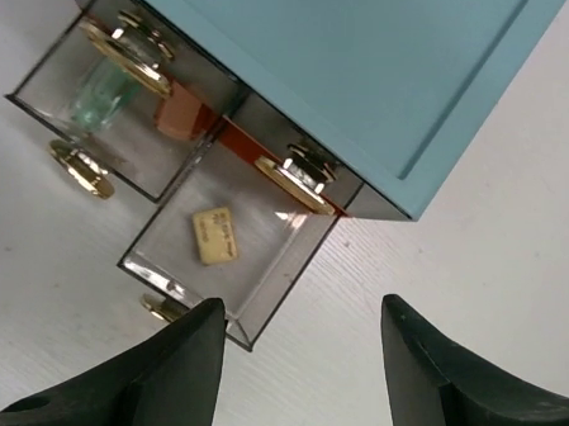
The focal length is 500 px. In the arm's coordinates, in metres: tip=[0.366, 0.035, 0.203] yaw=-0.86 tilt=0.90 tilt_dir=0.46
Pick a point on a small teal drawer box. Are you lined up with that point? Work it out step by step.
Small teal drawer box: pixel (387, 42)
Where the gripper would land, going straight down: (229, 271)
Error right in the picture ~ 0.041 m
Error up in the picture ~ 0.094 m
Picture right, in the arm's axes = (cos(yaw), sin(yaw)) = (cos(-0.86), sin(-0.86)) = (0.652, -0.758)
Picture up, in the arm's axes = (-sin(yaw), cos(yaw)) = (0.758, 0.652)
Move = error right * picture right + error up * picture up = 0.041 * (0.652, -0.758) + 0.094 * (0.758, 0.652) = (0.098, 0.030) m
Goal = tip + move = (0.366, 0.035) + (0.098, 0.030) = (0.464, 0.065) m
Distance to move = sqrt(0.098**2 + 0.030**2) = 0.102 m
Lined up (within 0.02 m)? 0.102 >= 0.02, so no
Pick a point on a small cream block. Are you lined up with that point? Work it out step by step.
Small cream block: pixel (212, 223)
Where the gripper would land, going straight down: (229, 271)
Error right in the picture ~ -0.013 m
Error up in the picture ~ 0.030 m
Picture right, in the arm's axes = (cos(yaw), sin(yaw)) = (cos(-0.86), sin(-0.86)) = (0.652, -0.758)
Picture up, in the arm's axes = (-sin(yaw), cos(yaw)) = (0.758, 0.652)
Move = error right * picture right + error up * picture up = -0.013 * (0.652, -0.758) + 0.030 * (0.758, 0.652) = (0.014, 0.029) m
Goal = tip + move = (0.366, 0.035) + (0.014, 0.029) = (0.380, 0.064) m
Distance to move = sqrt(0.014**2 + 0.029**2) = 0.032 m
Lined up (within 0.02 m)? 0.032 >= 0.02, so no
